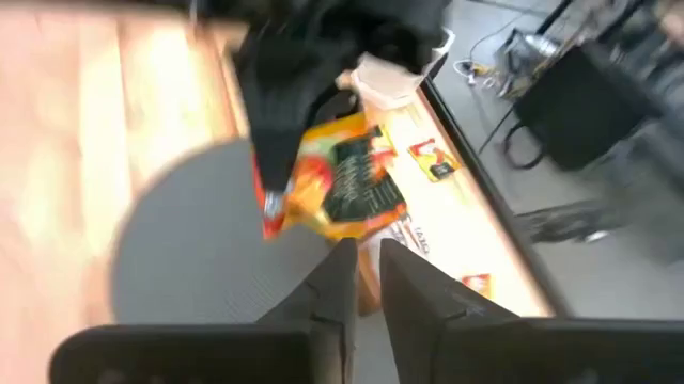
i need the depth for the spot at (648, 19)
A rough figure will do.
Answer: 89 inches.
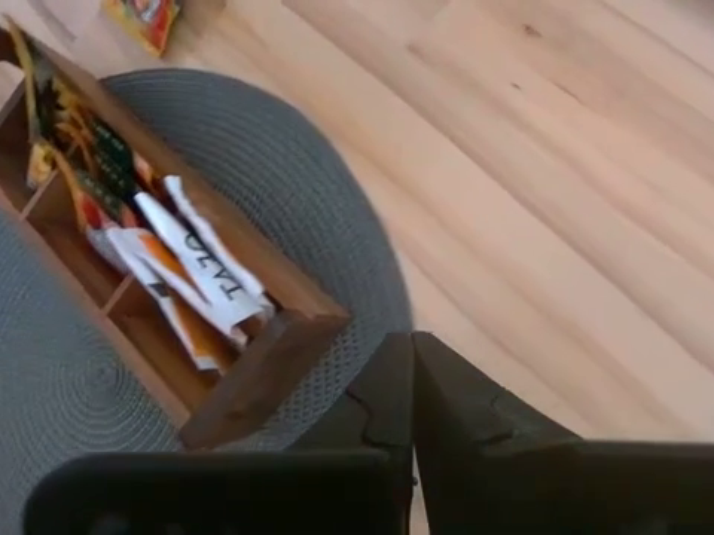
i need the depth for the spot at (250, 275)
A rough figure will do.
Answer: 7 inches.
